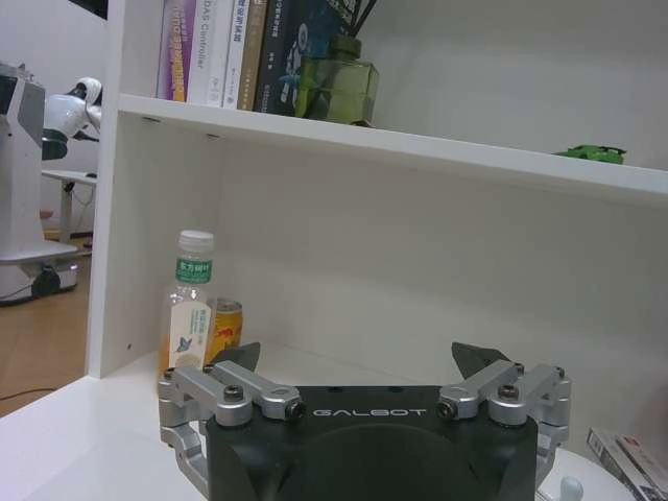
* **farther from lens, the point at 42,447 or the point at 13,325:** The point at 13,325.
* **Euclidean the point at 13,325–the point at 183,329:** 2.32 m.
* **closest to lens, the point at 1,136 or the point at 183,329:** The point at 183,329.
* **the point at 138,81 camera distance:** 0.48 m.
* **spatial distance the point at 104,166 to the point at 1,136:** 2.40 m.
